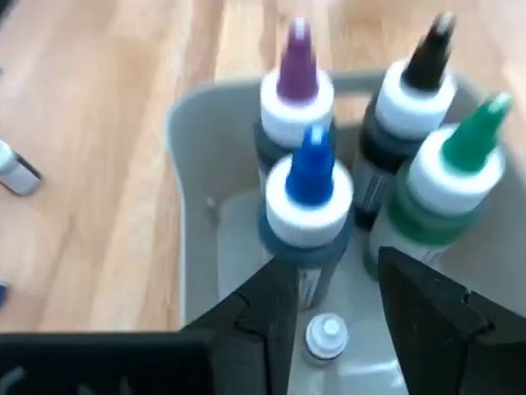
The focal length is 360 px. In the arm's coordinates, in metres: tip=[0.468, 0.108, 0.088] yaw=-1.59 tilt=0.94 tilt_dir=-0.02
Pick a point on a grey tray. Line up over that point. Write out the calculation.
Grey tray: at (190, 252)
Spot straight below the gripper: (329, 311)
Error right in the picture ≈ -0.058 m
Error up in the picture ≈ 0.019 m
Picture right, in the arm's axes = (cos(yaw), sin(yaw)) = (cos(-1.59), sin(-1.59)) = (-0.019, -1.000)
Picture up, in the arm's axes = (-sin(yaw), cos(yaw)) = (1.000, -0.019)
Move = error right * picture right + error up * picture up = -0.058 * (-0.019, -1.000) + 0.019 * (1.000, -0.019) = (0.020, 0.058) m
New position = tip + move = (0.468, 0.108) + (0.020, 0.058) = (0.488, 0.166) m
Distance to move = sqrt(0.020^2 + 0.058^2) = 0.061 m
Already lined up (within 0.02 m)? 0.061 >= 0.02, so no
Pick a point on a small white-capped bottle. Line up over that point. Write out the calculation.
Small white-capped bottle: at (327, 336)
Spot straight below the gripper: (329, 311)
Error right in the picture ≈ -0.001 m
Error up in the picture ≈ -0.010 m
Picture right, in the arm's axes = (cos(yaw), sin(yaw)) = (cos(-1.59), sin(-1.59)) = (-0.019, -1.000)
Picture up, in the arm's axes = (-sin(yaw), cos(yaw)) = (1.000, -0.019)
Move = error right * picture right + error up * picture up = -0.001 * (-0.019, -1.000) + (-0.010) * (1.000, -0.019) = (-0.010, 0.001) m
New position = tip + move = (0.468, 0.108) + (-0.010, 0.001) = (0.458, 0.109) m
Distance to move = sqrt((-0.010)^2 + 0.001^2) = 0.010 m
Already lined up (within 0.02 m)? 0.010 < 0.02, so yes
